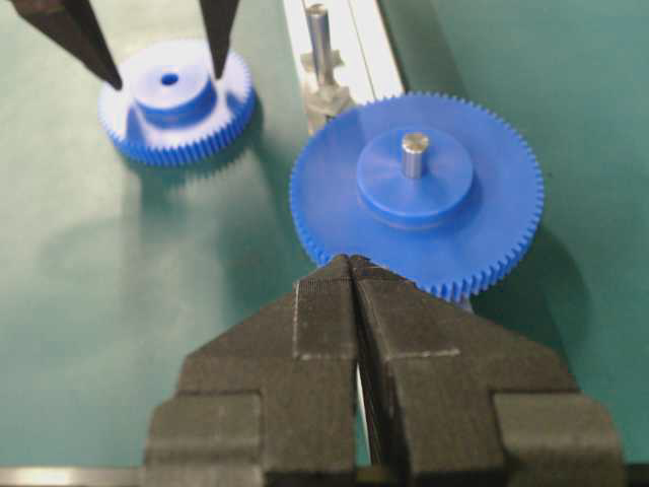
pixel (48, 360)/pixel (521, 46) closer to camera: pixel (48, 360)
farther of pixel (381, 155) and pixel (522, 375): pixel (381, 155)
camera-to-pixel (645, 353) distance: 31.5 centimetres
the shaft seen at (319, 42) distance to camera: 36.4 centimetres
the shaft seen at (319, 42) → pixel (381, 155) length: 8.9 centimetres
